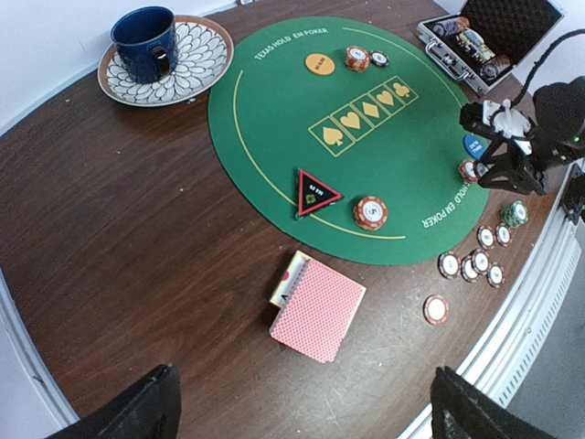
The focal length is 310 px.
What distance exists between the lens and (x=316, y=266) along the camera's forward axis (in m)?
0.322

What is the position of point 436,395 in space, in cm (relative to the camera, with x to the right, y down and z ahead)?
(4.6, 5.7, 8.7)

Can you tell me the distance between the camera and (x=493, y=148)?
0.369 m

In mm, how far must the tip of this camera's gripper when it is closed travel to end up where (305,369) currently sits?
253

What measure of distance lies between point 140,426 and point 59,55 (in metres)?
0.539

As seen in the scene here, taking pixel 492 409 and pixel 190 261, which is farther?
pixel 190 261

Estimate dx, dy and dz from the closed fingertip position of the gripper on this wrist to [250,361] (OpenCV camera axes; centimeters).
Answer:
(-5.5, 9.3, 22.1)

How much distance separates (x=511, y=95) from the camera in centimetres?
57.4

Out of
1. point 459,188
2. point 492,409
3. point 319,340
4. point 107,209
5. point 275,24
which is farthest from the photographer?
point 275,24

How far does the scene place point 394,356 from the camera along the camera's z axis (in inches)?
13.58

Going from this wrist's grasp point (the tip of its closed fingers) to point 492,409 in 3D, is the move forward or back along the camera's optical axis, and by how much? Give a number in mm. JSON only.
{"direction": "back", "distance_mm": 33}

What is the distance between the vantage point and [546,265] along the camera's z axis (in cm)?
43.8

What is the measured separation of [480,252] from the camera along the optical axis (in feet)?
1.339

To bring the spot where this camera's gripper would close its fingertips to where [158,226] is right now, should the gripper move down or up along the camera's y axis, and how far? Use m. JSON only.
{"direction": "up", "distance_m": 0.056}

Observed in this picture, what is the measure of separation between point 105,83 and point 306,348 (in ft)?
1.434

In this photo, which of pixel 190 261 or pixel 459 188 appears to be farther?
pixel 459 188

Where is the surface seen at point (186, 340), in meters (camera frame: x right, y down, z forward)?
(-0.126, 0.123, 0.308)

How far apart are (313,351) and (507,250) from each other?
1.198 ft

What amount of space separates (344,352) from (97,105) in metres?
0.484

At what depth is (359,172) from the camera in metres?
0.408

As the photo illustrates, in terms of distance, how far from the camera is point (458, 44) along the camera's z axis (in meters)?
0.555

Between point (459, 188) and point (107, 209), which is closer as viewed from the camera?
point (107, 209)

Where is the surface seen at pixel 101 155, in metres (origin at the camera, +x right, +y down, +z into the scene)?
(-0.268, -0.098, 0.347)

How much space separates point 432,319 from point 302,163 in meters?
0.268

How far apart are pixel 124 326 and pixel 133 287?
0.046 meters

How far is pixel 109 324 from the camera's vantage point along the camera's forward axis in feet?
0.962

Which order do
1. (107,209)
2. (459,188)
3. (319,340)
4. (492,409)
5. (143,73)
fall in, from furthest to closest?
(459,188)
(143,73)
(107,209)
(319,340)
(492,409)
